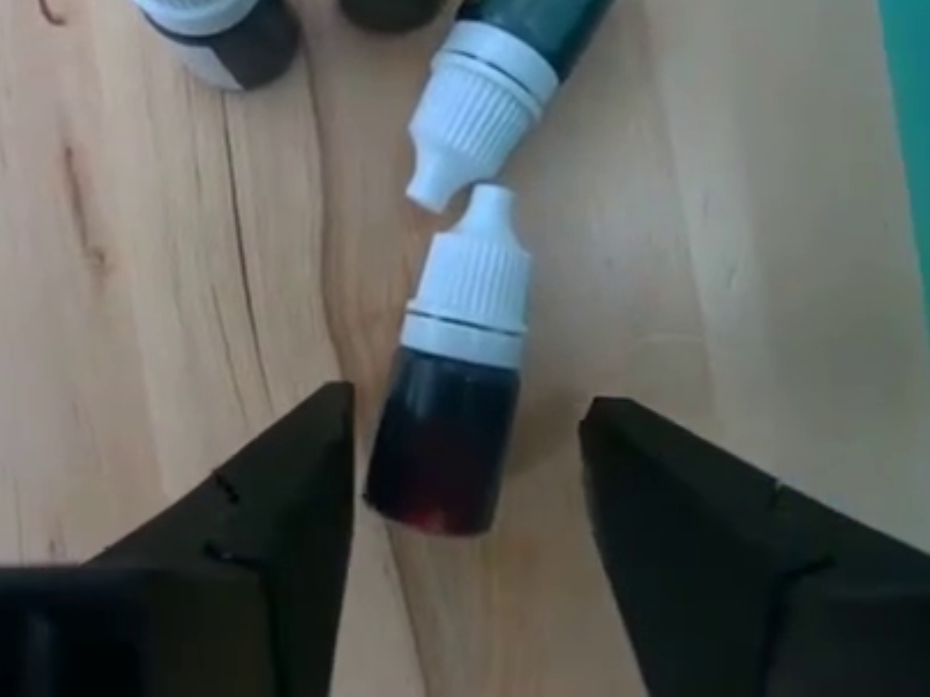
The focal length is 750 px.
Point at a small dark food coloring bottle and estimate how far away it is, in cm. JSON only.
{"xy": [437, 465], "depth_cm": 10.0}
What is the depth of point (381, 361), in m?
0.12
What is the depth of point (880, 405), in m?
0.12
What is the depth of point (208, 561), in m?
0.06
